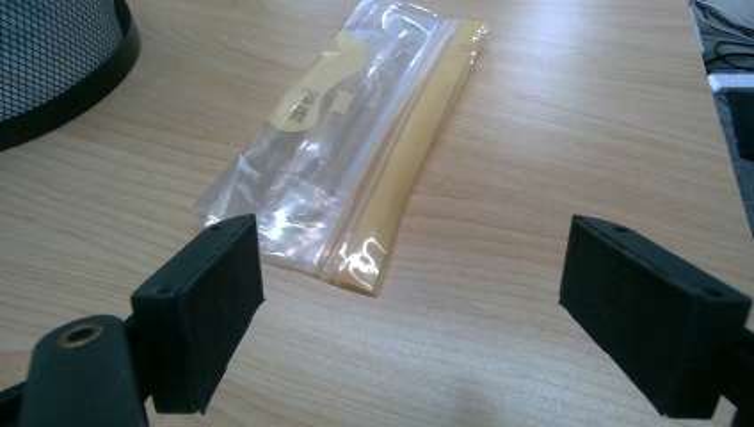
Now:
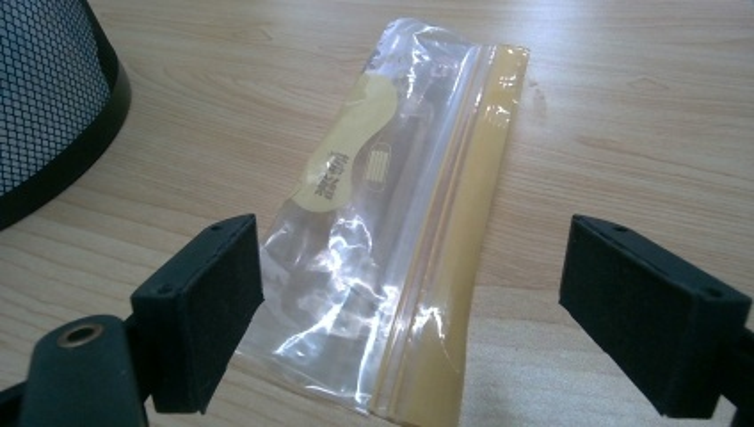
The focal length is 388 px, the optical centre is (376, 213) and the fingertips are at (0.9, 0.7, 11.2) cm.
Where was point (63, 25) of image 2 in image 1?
out of view
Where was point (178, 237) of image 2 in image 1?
[174, 151]
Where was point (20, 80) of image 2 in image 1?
[48, 17]
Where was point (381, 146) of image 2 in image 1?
[347, 88]
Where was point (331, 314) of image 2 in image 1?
[292, 205]
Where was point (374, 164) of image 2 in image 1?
[339, 100]
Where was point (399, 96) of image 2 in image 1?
[368, 54]
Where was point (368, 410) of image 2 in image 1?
[314, 273]
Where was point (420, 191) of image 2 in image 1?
[377, 127]
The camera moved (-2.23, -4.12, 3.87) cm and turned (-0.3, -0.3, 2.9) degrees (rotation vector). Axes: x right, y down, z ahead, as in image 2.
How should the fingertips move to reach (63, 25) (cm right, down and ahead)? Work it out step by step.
Same point in image 1: out of view, so can't triangulate
Estimated depth ≈ 18.7 cm
Right of the camera = (x − centre x) × depth / focal length = (63 − 376) × 18.7 / 388 = -15.1 cm
Down from the camera = (y − centre y) × depth / focal length = (25 − 213) × 18.7 / 388 = -9.1 cm
From the fingertips = (right, down, depth) − fingertips = (-15.1, -9.1, 18.7) − (0.9, 0.7, 11.2) = (-16.0, -9.8, 7.5) cm
If I closed now, would that point be between the fingertips? no
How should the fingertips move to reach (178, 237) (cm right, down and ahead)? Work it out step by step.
Same point in image 1: (174, 151)
Lens distortion: small
Corrected for the turn = (174, 151) rotated by (0.3, 0.3, -2.9) degrees = (173, 159)
Disparity in y = 159 − 237 = -78 px
Pixels from centre = 159 − 213 = -54 px
Depth = (focal length × move down − pixels from centre × move ahead) / disparity = (388 × (-4.12) − (-54) × 3.87) / (-78) = (-1598.56 − (-208.98)) / (-78) = -1389.58 / (-78) = 17.8 cm
Right of the camera = (x − centre x) × depth / focal length = (178 − 376) × 17.8 / 388 = -9.1 cm
Down from the camera = (y − centre y) × depth / focal length = (237 − 213) × 17.8 / 388 = 1.1 cm
From the fingertips = (right, down, depth) − fingertips = (-9.1, 1.1, 17.8) − (0.9, 0.7, 11.2) = (-10.0, 0.4, 6.6) cm
If I closed now, would that point be between the fingertips? no
